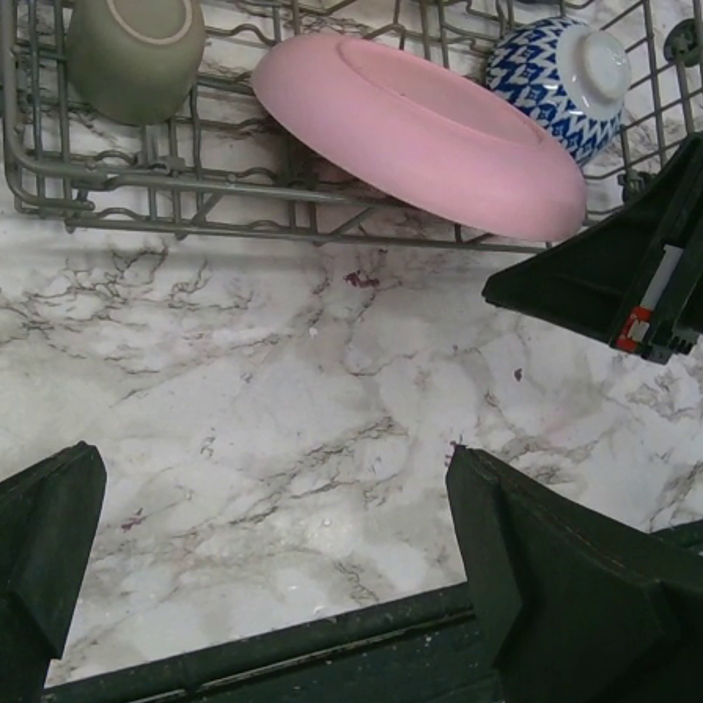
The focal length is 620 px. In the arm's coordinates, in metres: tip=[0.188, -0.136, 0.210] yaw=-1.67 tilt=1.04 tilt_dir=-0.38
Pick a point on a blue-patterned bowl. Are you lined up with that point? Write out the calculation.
Blue-patterned bowl: at (557, 69)
Going straight down, the gripper lands at: (125, 454)
Offset right in the image ≈ 0.266 m
Offset up in the image ≈ 0.259 m
Image right, in the arm's axes = (cos(yaw), sin(yaw)) = (cos(-1.67), sin(-1.67)) = (-0.099, -0.995)
Image up, in the arm's axes = (-sin(yaw), cos(yaw)) = (0.995, -0.099)
Move = offset right · image right + offset up · image up = 0.266 · (-0.099, -0.995) + 0.259 · (0.995, -0.099) = (0.231, -0.290) m
Target = tip + move = (0.188, -0.136) + (0.231, -0.290) = (0.419, -0.426) m
Length of the move = √(0.231² + (-0.290)²) = 0.371 m
Lined up (within 0.02 m)? 0.371 ≥ 0.02, so no
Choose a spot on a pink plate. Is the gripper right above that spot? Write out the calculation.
Pink plate: at (400, 121)
Going straight down, the gripper lands at: (125, 454)
Offset right in the image ≈ 0.090 m
Offset up in the image ≈ 0.146 m
Image right, in the arm's axes = (cos(yaw), sin(yaw)) = (cos(-1.67), sin(-1.67)) = (-0.099, -0.995)
Image up, in the arm's axes = (-sin(yaw), cos(yaw)) = (0.995, -0.099)
Move = offset right · image right + offset up · image up = 0.090 · (-0.099, -0.995) + 0.146 · (0.995, -0.099) = (0.136, -0.104) m
Target = tip + move = (0.188, -0.136) + (0.136, -0.104) = (0.324, -0.240) m
Length of the move = √(0.136² + (-0.104)²) = 0.171 m
Lined up (within 0.02 m)? 0.171 ≥ 0.02, so no
